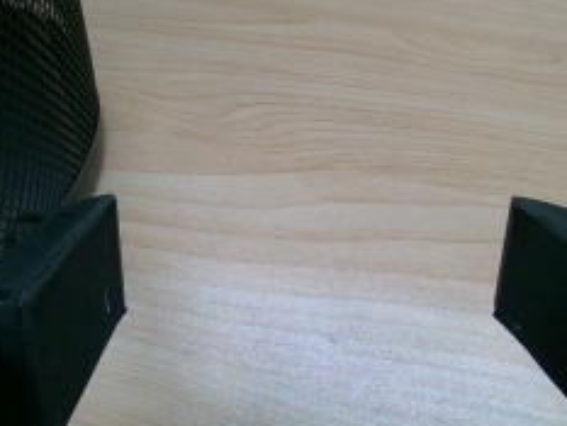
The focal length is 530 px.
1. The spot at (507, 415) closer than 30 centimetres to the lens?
Yes.
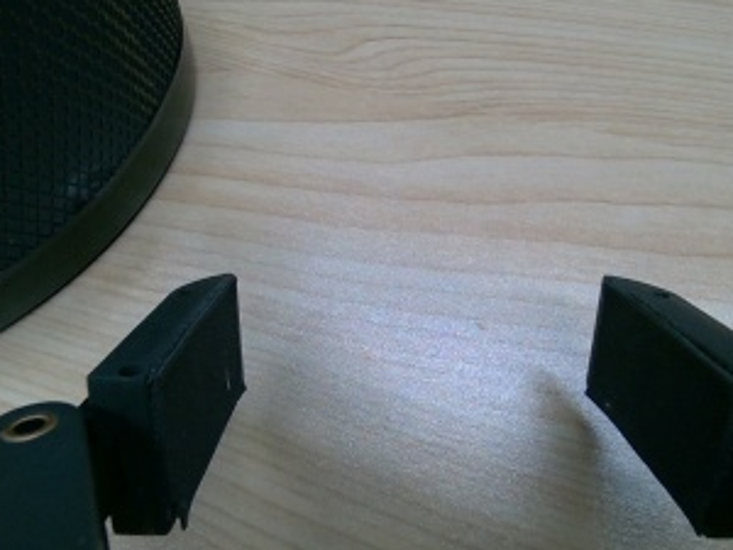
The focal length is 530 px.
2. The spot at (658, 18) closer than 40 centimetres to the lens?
Yes.
